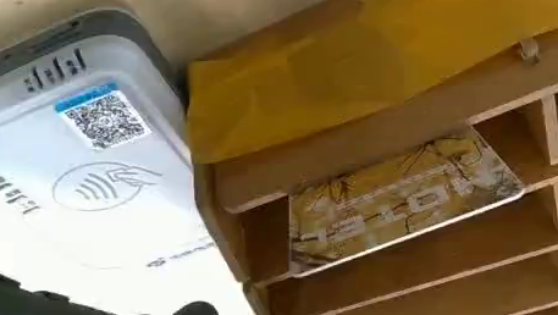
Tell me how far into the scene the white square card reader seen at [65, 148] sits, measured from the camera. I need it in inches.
That's 7.0 in.
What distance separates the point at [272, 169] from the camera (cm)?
Looks like 15.5 cm.
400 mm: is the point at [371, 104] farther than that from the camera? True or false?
false
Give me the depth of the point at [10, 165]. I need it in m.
The point at [10, 165] sits about 0.180 m away.
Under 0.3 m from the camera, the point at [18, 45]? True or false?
true
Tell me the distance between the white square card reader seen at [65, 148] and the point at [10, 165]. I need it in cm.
2.1 cm or so.
